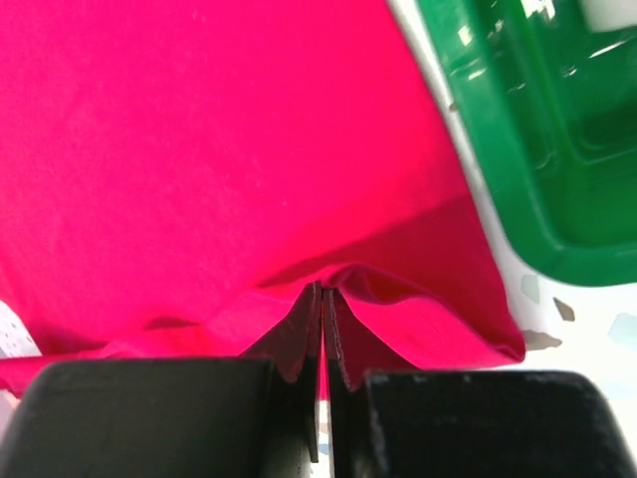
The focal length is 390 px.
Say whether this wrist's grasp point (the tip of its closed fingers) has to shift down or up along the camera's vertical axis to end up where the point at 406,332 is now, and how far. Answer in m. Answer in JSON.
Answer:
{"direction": "down", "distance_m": 0.027}

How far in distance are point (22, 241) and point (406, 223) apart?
0.45 metres

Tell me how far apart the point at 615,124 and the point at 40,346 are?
2.266 feet

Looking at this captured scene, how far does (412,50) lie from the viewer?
0.15m

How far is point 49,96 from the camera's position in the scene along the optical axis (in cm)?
28.4

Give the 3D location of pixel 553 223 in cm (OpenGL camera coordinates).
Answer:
(5.7, 0.5, -9.8)

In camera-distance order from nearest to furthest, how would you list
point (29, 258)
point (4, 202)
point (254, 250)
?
point (254, 250) → point (4, 202) → point (29, 258)

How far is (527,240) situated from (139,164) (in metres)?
0.25

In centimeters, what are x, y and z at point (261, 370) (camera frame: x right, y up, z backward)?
(-0.6, -1.1, -3.5)

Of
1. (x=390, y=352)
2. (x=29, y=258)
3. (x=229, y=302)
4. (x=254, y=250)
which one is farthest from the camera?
(x=29, y=258)

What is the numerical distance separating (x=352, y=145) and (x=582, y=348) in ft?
0.44

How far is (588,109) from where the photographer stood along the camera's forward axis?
12.8cm

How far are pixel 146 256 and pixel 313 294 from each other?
0.23m

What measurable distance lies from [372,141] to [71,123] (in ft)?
0.79

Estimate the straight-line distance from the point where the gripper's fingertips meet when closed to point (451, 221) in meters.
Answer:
0.07

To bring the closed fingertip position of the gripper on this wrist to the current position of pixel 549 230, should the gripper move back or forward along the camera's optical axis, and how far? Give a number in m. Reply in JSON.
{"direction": "back", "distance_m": 0.051}

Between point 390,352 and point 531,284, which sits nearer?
point 390,352

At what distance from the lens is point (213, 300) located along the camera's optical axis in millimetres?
295

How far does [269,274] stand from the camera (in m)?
0.25

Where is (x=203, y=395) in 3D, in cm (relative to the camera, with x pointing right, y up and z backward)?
(-1.0, -1.2, -3.2)

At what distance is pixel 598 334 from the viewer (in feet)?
0.53

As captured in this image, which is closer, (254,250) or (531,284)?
(531,284)

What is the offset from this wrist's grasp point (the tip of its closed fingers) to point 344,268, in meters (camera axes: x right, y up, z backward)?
(0.011, 0.006, -0.058)

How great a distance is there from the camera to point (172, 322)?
1.108 ft

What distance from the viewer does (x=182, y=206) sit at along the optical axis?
0.26 meters

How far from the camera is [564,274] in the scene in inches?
3.94

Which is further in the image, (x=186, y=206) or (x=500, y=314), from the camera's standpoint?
(x=186, y=206)
